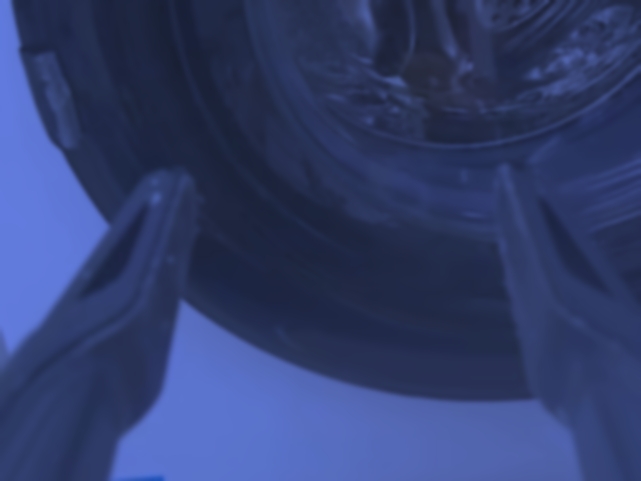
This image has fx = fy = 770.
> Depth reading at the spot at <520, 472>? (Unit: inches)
about 23.6 inches
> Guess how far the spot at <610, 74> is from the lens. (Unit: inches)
about 17.9 inches
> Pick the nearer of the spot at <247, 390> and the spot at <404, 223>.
the spot at <404, 223>
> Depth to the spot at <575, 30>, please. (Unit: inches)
about 17.3 inches
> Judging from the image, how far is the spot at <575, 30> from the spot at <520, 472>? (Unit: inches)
about 13.4 inches
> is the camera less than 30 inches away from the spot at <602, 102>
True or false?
true
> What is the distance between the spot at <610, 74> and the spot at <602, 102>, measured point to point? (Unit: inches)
about 0.7 inches
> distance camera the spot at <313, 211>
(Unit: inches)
about 16.4 inches
